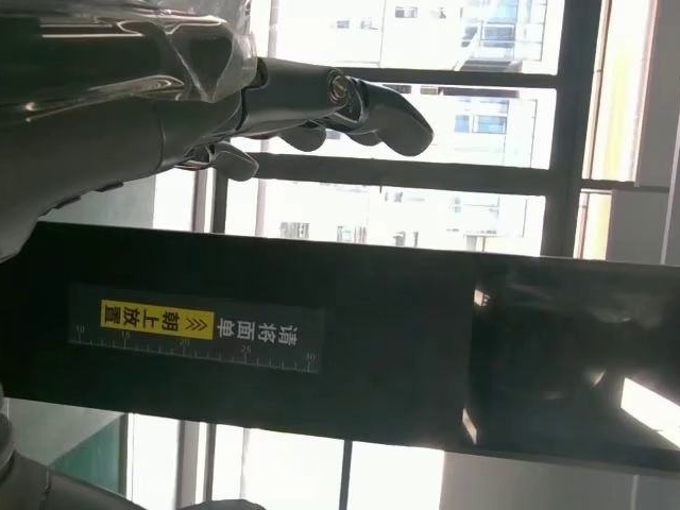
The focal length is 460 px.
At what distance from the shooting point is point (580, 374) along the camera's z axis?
34.1 centimetres

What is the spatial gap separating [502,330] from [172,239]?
0.836ft

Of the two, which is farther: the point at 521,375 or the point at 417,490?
the point at 417,490

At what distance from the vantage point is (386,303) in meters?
0.336

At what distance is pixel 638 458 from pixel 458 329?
0.533 ft

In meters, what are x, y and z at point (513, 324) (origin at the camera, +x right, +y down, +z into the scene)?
(0.125, 0.051, 0.338)

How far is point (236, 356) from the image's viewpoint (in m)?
0.345

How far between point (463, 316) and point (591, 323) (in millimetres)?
92

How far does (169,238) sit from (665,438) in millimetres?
393

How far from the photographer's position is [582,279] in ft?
1.114

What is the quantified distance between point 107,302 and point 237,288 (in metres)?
0.108

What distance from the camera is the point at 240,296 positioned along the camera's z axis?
0.342 m

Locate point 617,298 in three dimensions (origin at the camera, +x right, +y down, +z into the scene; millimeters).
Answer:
(199, 31, 339)

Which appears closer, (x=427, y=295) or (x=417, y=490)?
(x=427, y=295)

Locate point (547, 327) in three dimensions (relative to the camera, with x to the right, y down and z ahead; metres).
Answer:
(0.150, 0.053, 0.340)

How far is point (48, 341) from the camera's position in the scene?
0.357 metres

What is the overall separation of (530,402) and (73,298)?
0.360m

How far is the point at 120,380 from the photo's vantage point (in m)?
0.354

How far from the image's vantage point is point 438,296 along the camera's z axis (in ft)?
1.101

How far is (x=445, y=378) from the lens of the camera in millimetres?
338

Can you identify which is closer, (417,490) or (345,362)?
(345,362)
